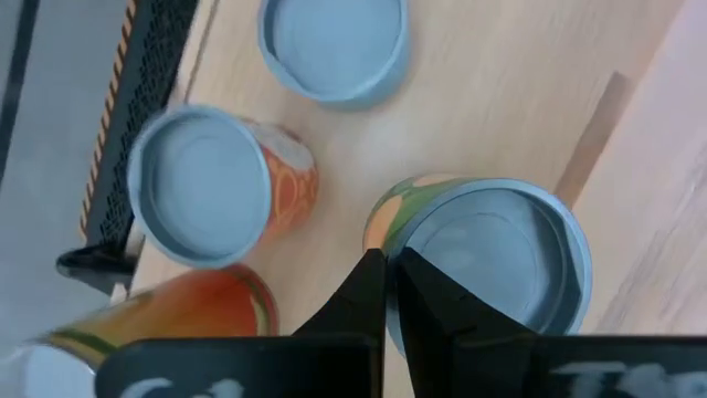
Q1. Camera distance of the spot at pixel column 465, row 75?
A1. 16.9 cm

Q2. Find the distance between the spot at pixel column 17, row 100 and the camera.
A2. 132.7 cm

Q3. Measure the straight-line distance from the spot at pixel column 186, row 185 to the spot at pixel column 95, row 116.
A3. 143.3 cm

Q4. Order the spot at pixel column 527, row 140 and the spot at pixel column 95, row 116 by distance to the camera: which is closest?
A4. the spot at pixel column 527, row 140

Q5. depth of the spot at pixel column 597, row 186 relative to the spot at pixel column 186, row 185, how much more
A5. 5.2 cm

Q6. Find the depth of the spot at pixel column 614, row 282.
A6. 20.6 cm

